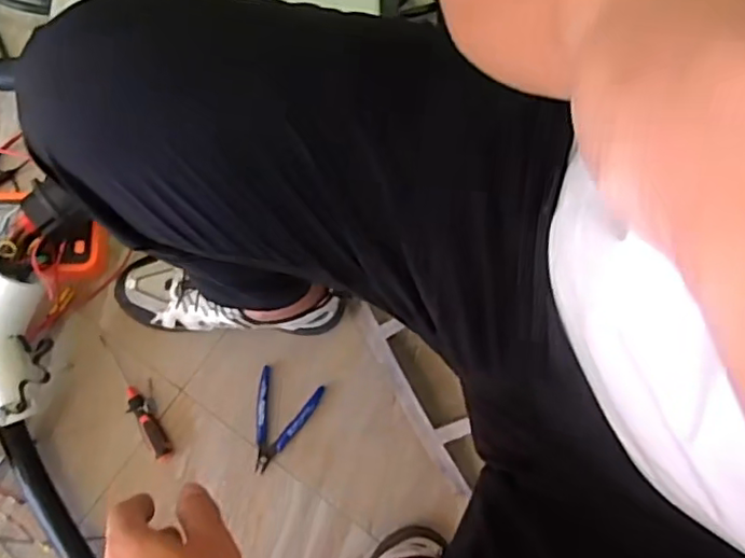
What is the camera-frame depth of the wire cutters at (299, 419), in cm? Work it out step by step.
Opposite edges: (325, 386), (257, 471)
Actual size across the view ≈ 13.2 cm
Apparent size = √((325 − 257)² + (471 − 386)²) = 109 px
Focal length ≈ 660 px
Distance = focal length × actual size ÷ apparent size = 660 × 13.2 ÷ 109 = 79.9 cm
